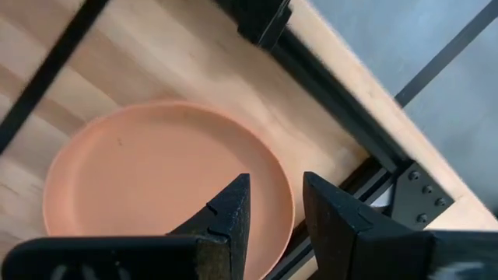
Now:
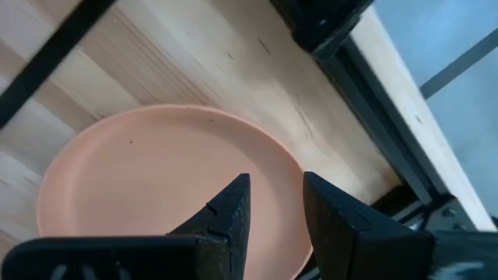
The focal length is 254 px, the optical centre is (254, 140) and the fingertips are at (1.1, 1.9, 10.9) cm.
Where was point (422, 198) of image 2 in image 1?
[386, 165]
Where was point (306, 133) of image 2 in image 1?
[271, 117]
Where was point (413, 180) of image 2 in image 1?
[377, 150]
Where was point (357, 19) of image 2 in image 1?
[287, 9]
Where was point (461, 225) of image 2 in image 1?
[428, 186]
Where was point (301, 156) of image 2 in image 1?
[270, 140]
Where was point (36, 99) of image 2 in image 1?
[35, 113]
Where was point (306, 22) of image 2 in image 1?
[248, 17]
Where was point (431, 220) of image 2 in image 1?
[399, 184]
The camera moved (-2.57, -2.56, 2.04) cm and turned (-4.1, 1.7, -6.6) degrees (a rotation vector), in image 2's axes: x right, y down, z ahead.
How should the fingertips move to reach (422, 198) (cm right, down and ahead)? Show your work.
Same point in image 1: (386, 165)
Lens distortion: small
With the camera's turn undone = (386, 165) rotated by (4.1, -1.7, 6.6) degrees = (373, 161)
Shift in x = 373 - 422 = -49 px
Pixels from centre = 373 - 254 = 119 px
Depth = (focal length * move right - pixels from centre * move ahead) / shift = (254 * (-2.57) - 119 * 2.04) / (-49) = (-652.78 - 242.76) / (-49) = -895.54 / (-49) = 18.3 cm
Right of the camera ~ 12.3 cm
Down from the camera ~ 4.2 cm
Offset = (right, down, depth) - fingertips = (12.3, 4.2, 18.3) - (1.1, 1.9, 10.9) = (11.2, 2.3, 7.4) cm
Is that point where the fingertips would close? no
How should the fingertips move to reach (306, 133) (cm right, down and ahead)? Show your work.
Same point in image 1: (271, 117)
Lens distortion: small
With the camera's turn undone = (271, 117) rotated by (4.1, -1.7, 6.6) degrees = (267, 100)
Shift in x = 267 - 306 = -39 px
Pixels from centre = 267 - 254 = 13 px
Depth = (focal length * move right - pixels from centre * move ahead) / shift = (254 * (-2.57) - 13 * 2.04) / (-39) = (-652.78 - 26.52) / (-39) = -679.3 / (-39) = 17.4 cm
Right of the camera = (x - centre x) * depth / focal length = (306 - 254) * 17.4 / 254 = 3.6 cm
Down from the camera = (y - centre y) * depth / focal length = (133 - 140) * 17.4 / 254 = -0.5 cm
Offset = (right, down, depth) - fingertips = (3.6, -0.5, 17.4) - (1.1, 1.9, 10.9) = (2.5, -2.4, 6.5) cm
Is that point where the fingertips would close? no
